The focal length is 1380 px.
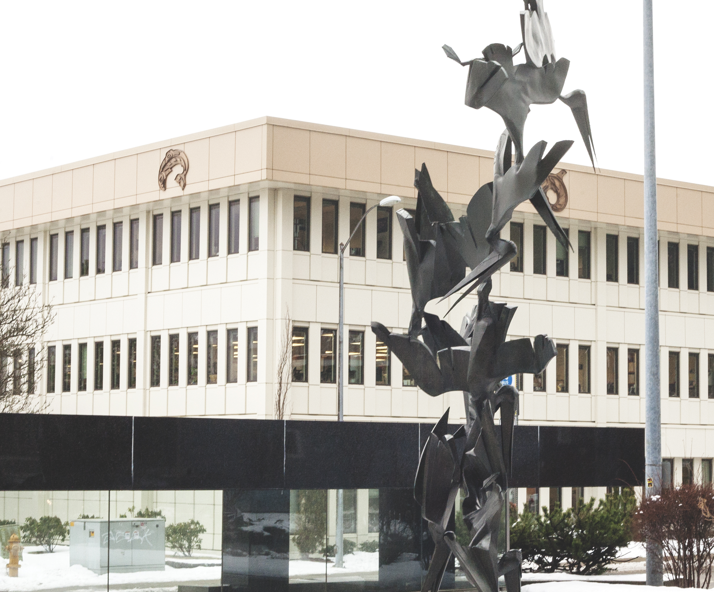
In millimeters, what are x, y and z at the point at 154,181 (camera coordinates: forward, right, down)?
(44030, -6471, -3669)

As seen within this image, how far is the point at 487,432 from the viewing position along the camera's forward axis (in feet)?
44.7

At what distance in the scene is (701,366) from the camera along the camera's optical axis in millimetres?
51580

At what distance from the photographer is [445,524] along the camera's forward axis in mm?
13596

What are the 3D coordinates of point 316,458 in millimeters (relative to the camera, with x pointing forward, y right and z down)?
(18157, -538, 2145)

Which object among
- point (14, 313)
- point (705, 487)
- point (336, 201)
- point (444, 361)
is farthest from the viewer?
point (336, 201)

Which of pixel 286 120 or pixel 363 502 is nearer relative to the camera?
pixel 363 502

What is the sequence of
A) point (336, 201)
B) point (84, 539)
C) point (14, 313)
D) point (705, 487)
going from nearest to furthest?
point (84, 539) < point (705, 487) < point (14, 313) < point (336, 201)

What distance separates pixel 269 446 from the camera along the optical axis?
1781 cm

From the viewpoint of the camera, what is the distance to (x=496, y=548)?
44.5 feet

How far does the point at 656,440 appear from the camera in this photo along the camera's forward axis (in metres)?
18.9

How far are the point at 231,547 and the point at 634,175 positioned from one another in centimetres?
3457

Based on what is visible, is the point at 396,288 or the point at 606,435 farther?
the point at 396,288

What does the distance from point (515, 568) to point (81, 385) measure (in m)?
35.4

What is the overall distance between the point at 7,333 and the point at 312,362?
11.0 meters

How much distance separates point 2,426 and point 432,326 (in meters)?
5.29

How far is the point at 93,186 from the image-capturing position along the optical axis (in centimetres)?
4607

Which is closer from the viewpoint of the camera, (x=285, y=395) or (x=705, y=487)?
(x=705, y=487)

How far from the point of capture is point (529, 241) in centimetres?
4733

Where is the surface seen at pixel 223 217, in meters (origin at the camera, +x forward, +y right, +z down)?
(43.06, -4.19, -2.45)

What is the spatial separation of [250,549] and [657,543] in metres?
5.57

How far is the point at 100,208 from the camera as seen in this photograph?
4557 cm

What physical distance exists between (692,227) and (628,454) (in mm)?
29966
